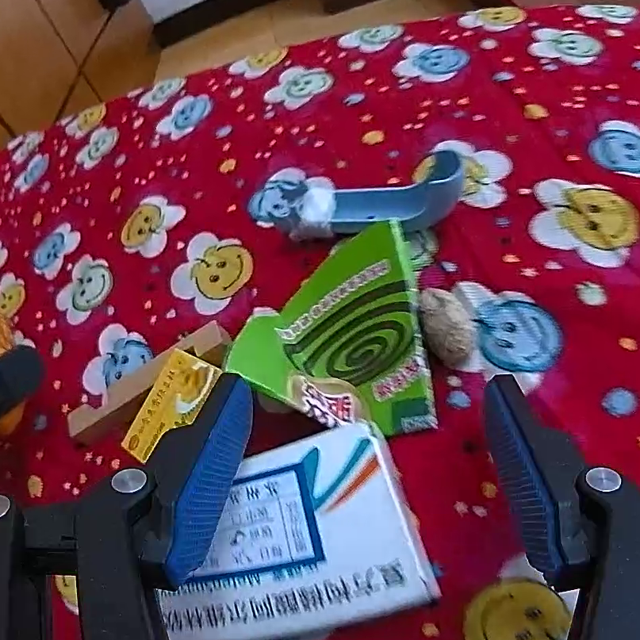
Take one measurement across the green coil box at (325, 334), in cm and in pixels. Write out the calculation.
Real span ≈ 5.6 cm
Edges: (232, 347), (419, 323)
Span in the image = √((419 - 232)² + (347 - 323)²) = 189 px
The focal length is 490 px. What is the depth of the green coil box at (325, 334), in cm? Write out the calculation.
Depth = focal length × real span / span in the image = 490 × 5.6 / 189 = 14.5 cm
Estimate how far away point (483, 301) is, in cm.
15.3
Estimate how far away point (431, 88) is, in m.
0.226
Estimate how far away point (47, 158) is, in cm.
30.2
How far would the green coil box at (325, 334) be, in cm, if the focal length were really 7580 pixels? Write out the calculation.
Depth = focal length × real span / span in the image = 7580 × 5.6 / 189 = 224.6 cm
